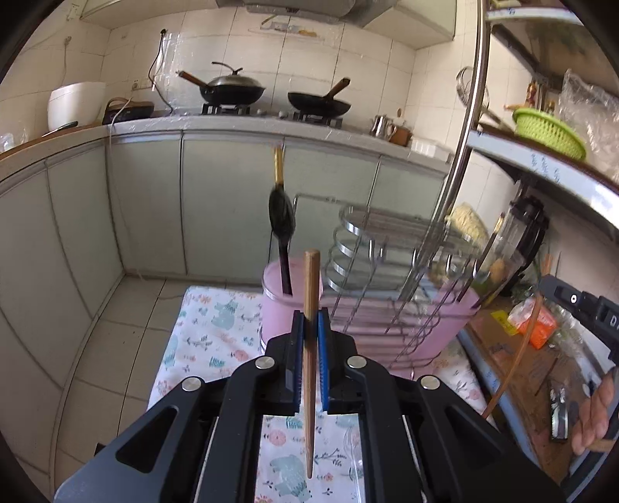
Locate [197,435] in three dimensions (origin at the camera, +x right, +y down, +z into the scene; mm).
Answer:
(-33, 53, 49)

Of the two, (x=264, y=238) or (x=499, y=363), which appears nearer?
(x=499, y=363)

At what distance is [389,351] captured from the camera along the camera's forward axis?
0.32m

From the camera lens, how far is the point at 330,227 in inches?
40.16

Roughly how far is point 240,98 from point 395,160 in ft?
2.43

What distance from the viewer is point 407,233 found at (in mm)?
189

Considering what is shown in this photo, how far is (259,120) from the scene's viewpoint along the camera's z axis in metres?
0.73

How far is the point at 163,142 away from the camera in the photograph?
0.69 metres

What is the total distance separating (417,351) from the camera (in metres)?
0.29

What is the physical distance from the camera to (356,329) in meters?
0.34

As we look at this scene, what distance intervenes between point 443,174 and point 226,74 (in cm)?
127.4

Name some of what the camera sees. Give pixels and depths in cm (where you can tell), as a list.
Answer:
- chrome dish rack [387, 271]
- pink tray [445, 321]: 25.2 cm
- wooden chopstick [310, 294]: 11.5 cm
- pink cup [276, 306]: 21.8 cm
- floral cloth [209, 333]: 32.3 cm
- black ladle [281, 221]: 21.6 cm

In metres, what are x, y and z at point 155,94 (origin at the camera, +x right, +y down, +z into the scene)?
(-0.912, -0.949, 0.942)

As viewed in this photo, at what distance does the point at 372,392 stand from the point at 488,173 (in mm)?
1022

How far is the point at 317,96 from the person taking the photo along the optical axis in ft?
2.80

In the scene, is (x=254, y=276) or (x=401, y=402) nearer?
(x=401, y=402)

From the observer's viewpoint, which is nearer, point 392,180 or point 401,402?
point 401,402

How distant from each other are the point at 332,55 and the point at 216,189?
3.489 feet
